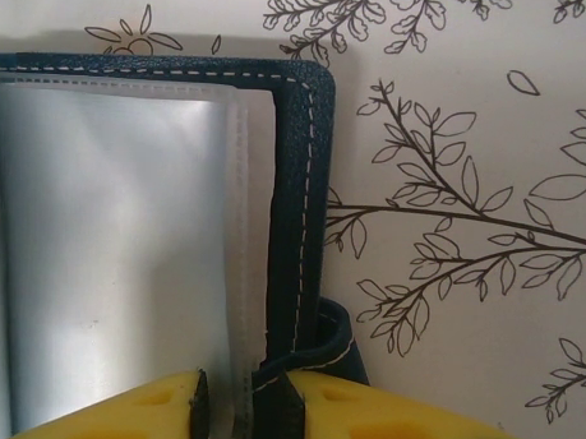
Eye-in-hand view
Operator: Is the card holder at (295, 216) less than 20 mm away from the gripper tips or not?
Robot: no
